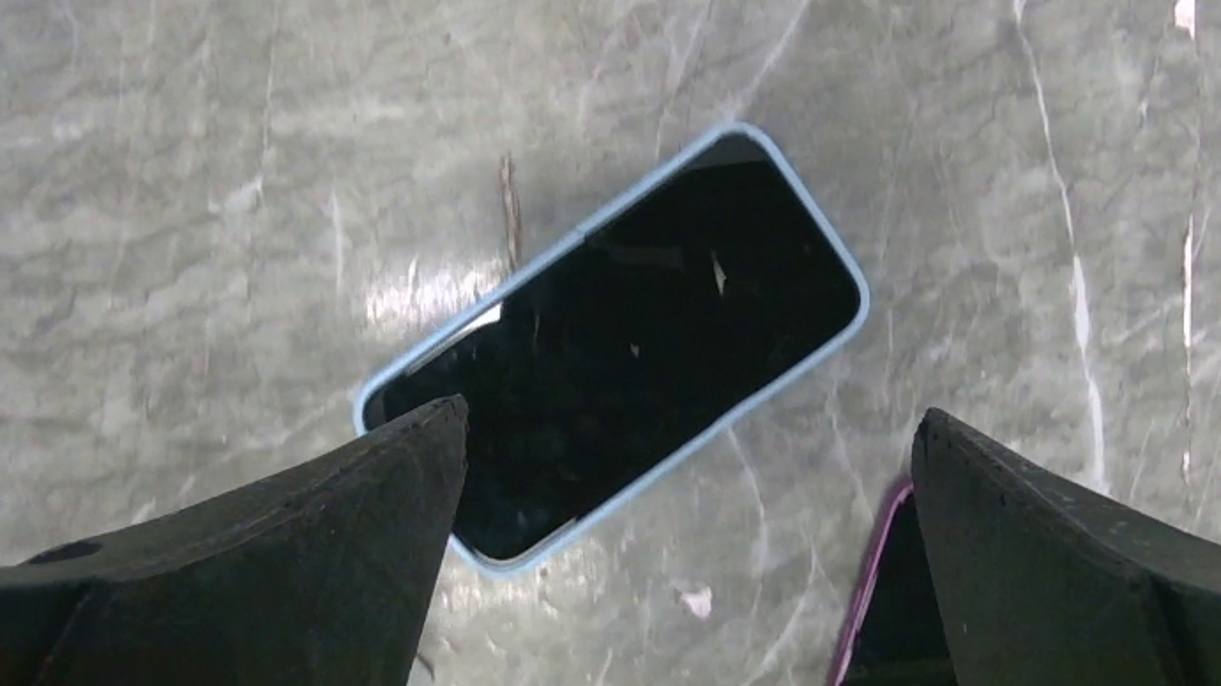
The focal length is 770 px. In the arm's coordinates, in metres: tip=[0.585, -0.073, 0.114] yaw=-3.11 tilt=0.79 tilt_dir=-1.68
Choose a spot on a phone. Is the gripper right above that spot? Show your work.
Phone: at (617, 368)
Spot straight below the gripper: (662, 357)
Offset right in the image ~ -0.014 m
Offset up in the image ~ -0.004 m
Image right, in the arm's axes = (cos(yaw), sin(yaw)) = (cos(-3.11), sin(-3.11)) = (-1.000, -0.032)
Image up, in the arm's axes = (-sin(yaw), cos(yaw)) = (0.032, -1.000)
Move = offset right * image right + offset up * image up = -0.014 * (-1.000, -0.032) + (-0.004) * (0.032, -1.000) = (0.014, 0.004) m
Target = tip + move = (0.585, -0.073) + (0.014, 0.004) = (0.599, -0.069) m
Length of the move = sqrt(0.014**2 + 0.004**2) = 0.015 m
Lined up (within 0.02 m)? 0.015 < 0.02, so yes
